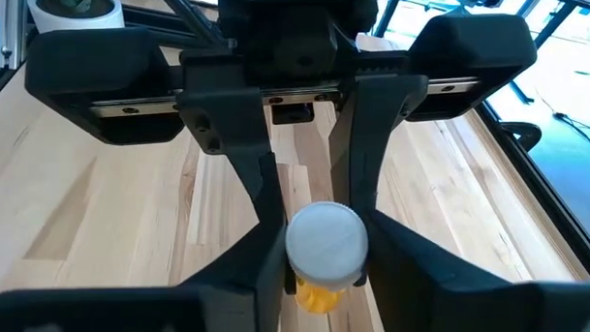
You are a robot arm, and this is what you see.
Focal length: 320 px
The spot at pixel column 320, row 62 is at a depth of 12.0 centimetres.
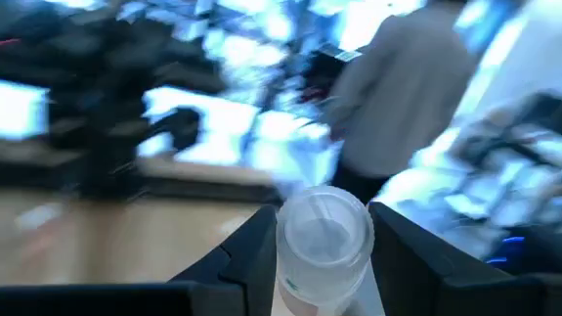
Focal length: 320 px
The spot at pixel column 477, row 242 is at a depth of 290.2 centimetres.
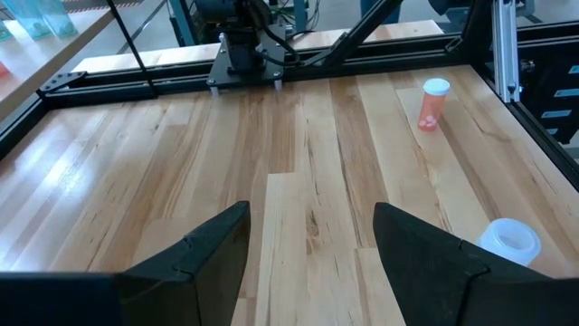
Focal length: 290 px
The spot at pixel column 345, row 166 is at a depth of 35.8 centimetres.
